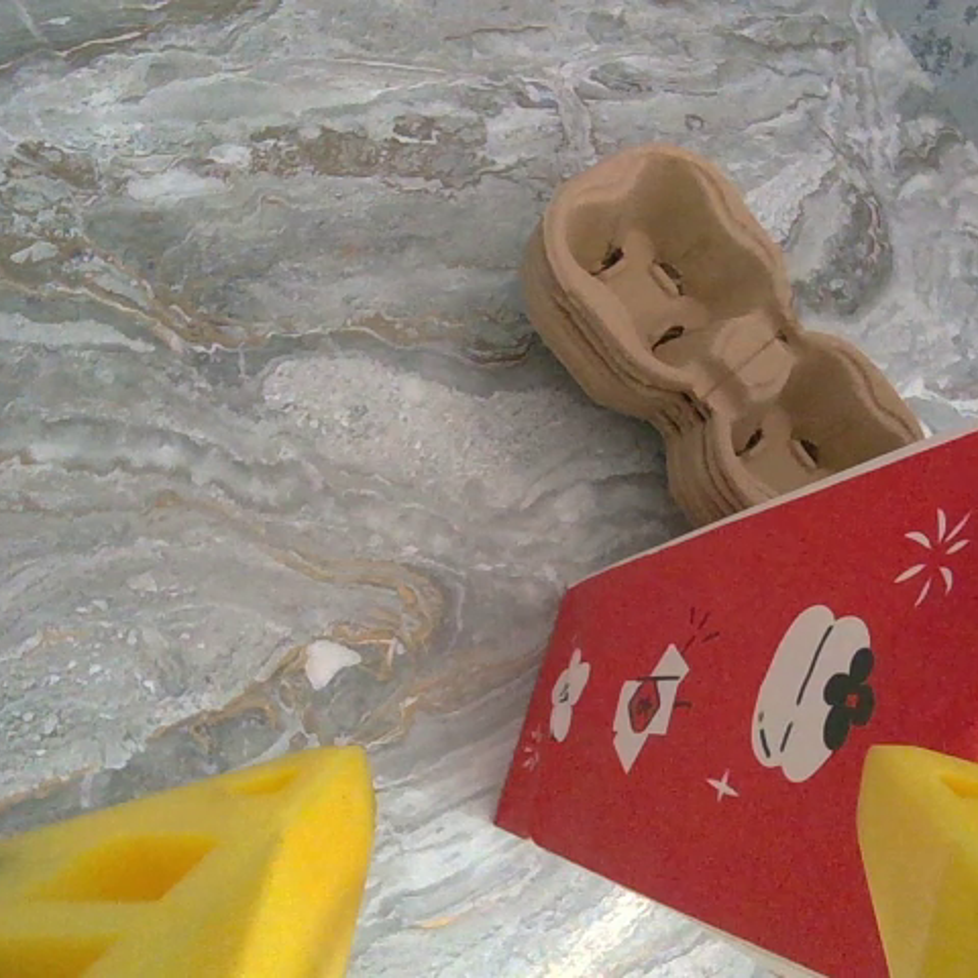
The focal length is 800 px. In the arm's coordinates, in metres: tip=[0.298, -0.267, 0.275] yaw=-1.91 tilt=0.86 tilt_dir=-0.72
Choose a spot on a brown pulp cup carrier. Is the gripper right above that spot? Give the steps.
Brown pulp cup carrier: at (657, 286)
Where the gripper would land: (362, 770)
Error right in the image ≈ 0.113 m
Error up in the image ≈ 0.223 m
Image right, in the arm's axes = (cos(yaw), sin(yaw)) = (cos(-1.91), sin(-1.91)) = (-0.333, -0.943)
Image up, in the arm's axes = (-sin(yaw), cos(yaw)) = (0.943, -0.333)
Move = error right × image right + error up × image up = 0.113 × (-0.333, -0.943) + 0.223 × (0.943, -0.333) = (0.173, -0.181) m
New position = tip + move = (0.298, -0.267) + (0.173, -0.181) = (0.471, -0.448) m
Length of the move = √(0.173² + (-0.181)²) = 0.250 m
Lined up (within 0.02 m)? 0.250 ≥ 0.02, so no
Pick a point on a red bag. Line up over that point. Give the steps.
Red bag: at (724, 673)
Where the gripper would land: (362, 770)
Error right in the image ≈ 0.074 m
Error up in the image ≈ 0.026 m
Image right, in the arm's axes = (cos(yaw), sin(yaw)) = (cos(-1.91), sin(-1.91)) = (-0.333, -0.943)
Image up, in the arm's axes = (-sin(yaw), cos(yaw)) = (0.943, -0.333)
Move = error right × image right + error up × image up = 0.074 × (-0.333, -0.943) + 0.026 × (0.943, -0.333) = (0.000, -0.078) m
New position = tip + move = (0.298, -0.267) + (0.000, -0.078) = (0.298, -0.345) m
Length of the move = √(0.000² + (-0.078)²) = 0.078 m
Lined up to begin with (within 0.02 m)? 0.078 ≥ 0.02, so no
